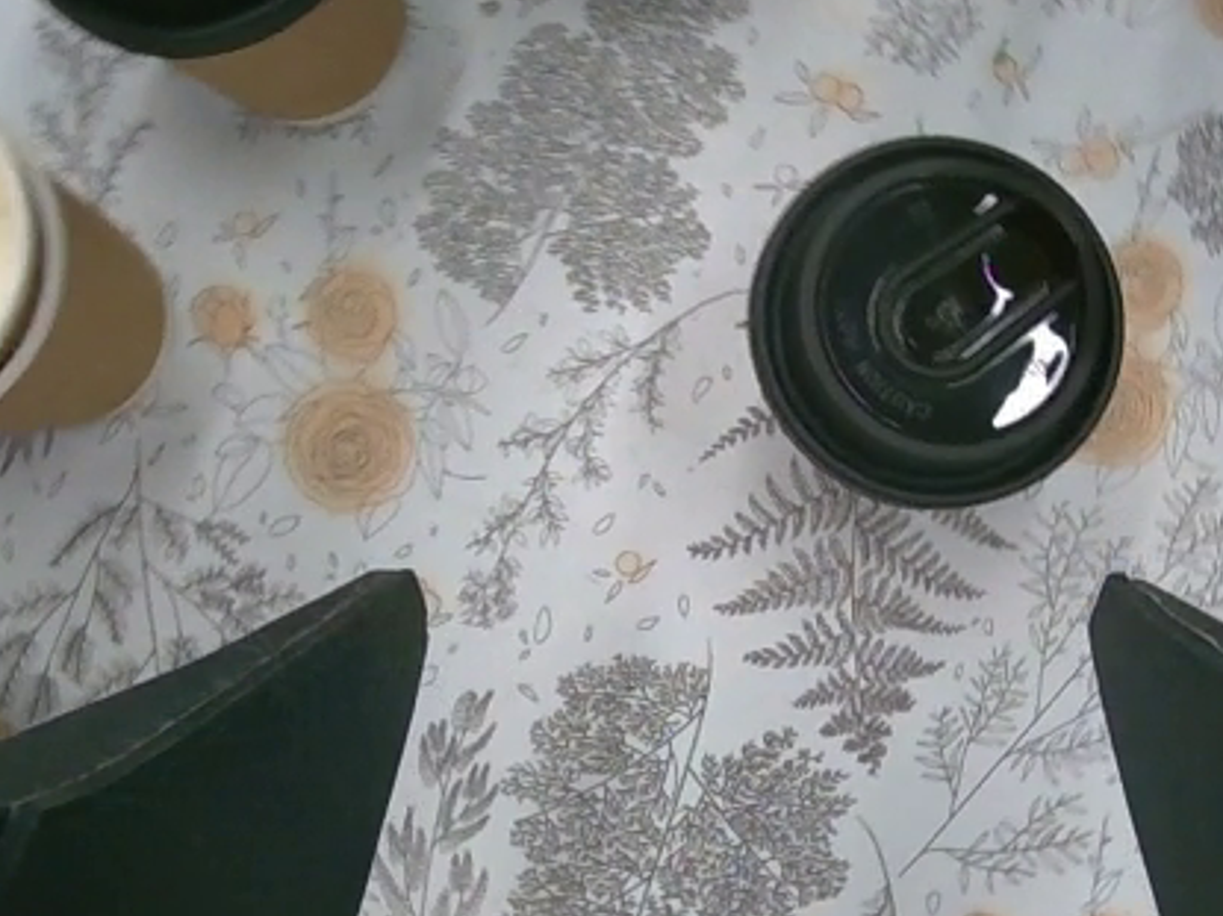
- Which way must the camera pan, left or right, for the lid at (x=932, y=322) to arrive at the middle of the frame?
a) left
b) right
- b
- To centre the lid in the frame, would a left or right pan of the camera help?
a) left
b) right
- b
